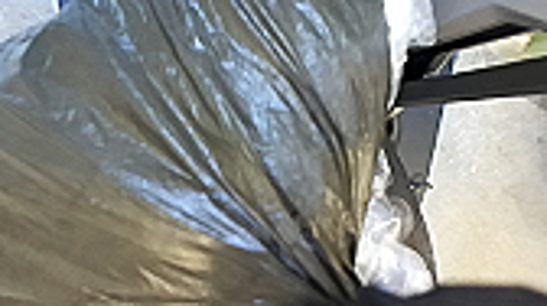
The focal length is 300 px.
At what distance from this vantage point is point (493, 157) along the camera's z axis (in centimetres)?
108.8

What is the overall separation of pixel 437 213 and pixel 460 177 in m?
0.155

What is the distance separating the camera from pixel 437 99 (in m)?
0.234

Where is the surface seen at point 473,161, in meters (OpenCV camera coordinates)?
(0.718, 0.028, 1.058)

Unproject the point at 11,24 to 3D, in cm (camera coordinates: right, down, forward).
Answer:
(-49.2, -24.2, 55.3)

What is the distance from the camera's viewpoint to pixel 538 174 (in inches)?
46.43

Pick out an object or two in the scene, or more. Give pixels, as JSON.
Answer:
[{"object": "trash bag", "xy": [242, 141]}]

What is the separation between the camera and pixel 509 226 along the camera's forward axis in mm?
1143

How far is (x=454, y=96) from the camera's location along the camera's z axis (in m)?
0.217

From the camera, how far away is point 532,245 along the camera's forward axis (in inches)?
47.18

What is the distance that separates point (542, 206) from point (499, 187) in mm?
274

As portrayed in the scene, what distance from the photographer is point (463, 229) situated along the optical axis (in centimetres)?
106.3

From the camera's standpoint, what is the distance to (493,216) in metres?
1.111
